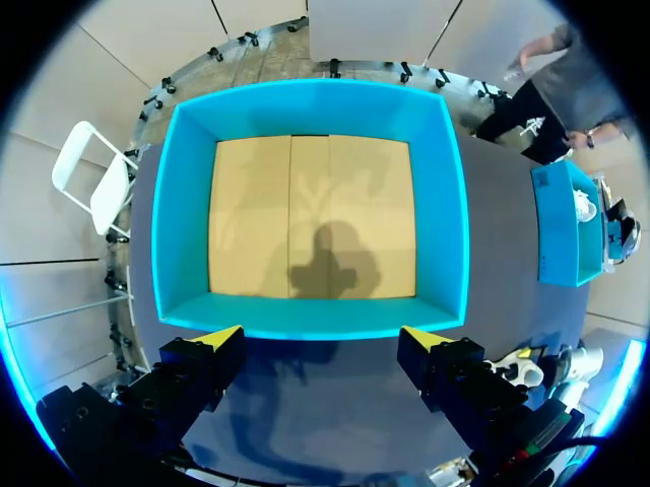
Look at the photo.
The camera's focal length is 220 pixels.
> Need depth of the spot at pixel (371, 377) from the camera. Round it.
34 centimetres.
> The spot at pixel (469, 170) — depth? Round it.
35 centimetres.
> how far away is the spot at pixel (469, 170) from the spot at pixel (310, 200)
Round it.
33 centimetres.
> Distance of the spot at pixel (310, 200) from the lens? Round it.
34 centimetres.
